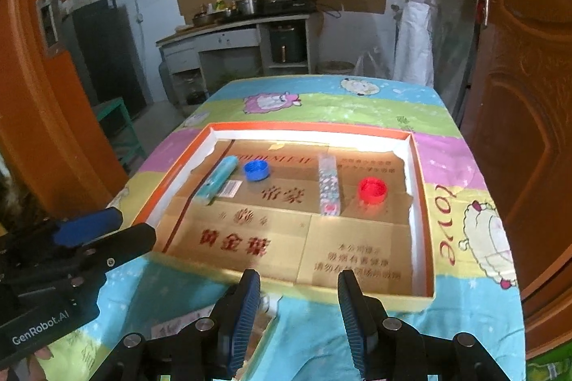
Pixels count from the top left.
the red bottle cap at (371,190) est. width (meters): 0.03
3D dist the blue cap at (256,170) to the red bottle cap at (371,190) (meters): 0.13
